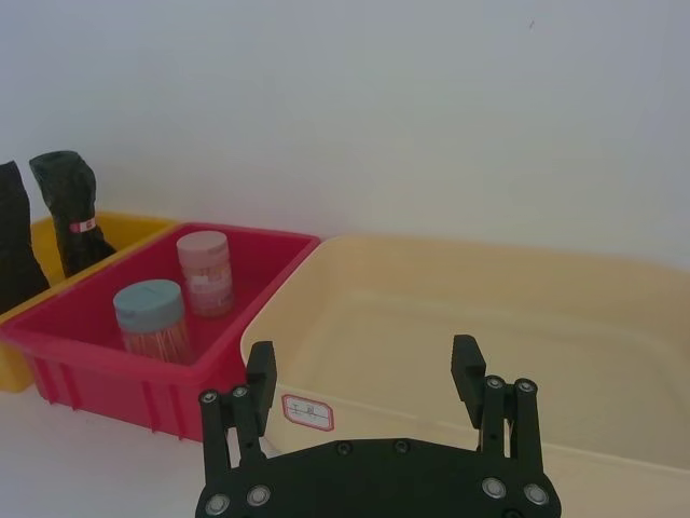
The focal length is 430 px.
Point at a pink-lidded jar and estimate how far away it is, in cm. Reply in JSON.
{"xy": [202, 250], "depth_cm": 41.4}
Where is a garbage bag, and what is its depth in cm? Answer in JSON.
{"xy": [63, 175], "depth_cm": 41.6}
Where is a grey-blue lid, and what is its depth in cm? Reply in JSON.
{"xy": [149, 307], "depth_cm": 31.6}
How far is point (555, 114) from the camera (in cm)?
36.9
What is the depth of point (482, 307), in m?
0.46
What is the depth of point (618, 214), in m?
0.38
